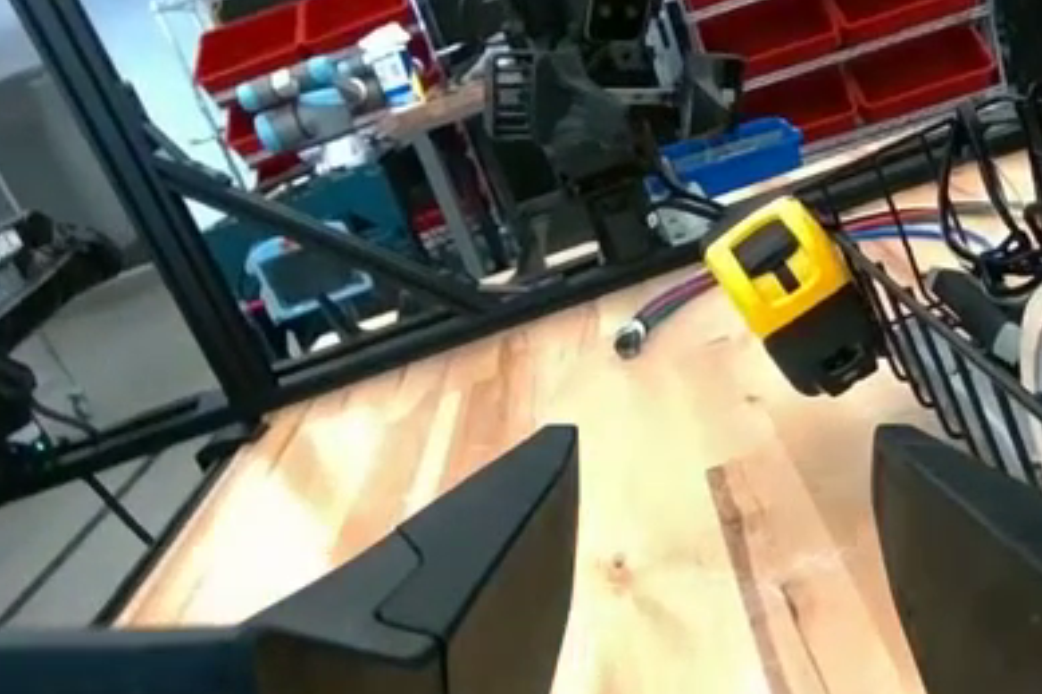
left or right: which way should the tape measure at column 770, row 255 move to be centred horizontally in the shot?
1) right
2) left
2)

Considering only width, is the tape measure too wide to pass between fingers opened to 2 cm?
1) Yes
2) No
1)

